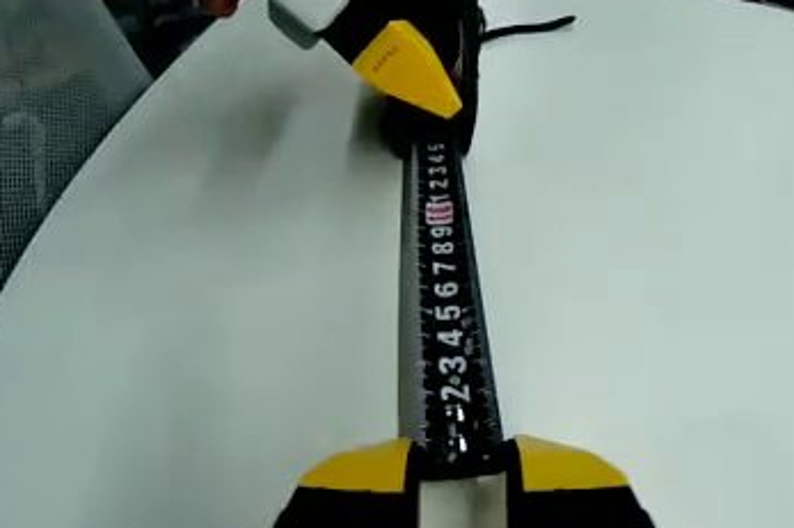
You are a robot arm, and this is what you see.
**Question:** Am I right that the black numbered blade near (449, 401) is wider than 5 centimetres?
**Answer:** Nope

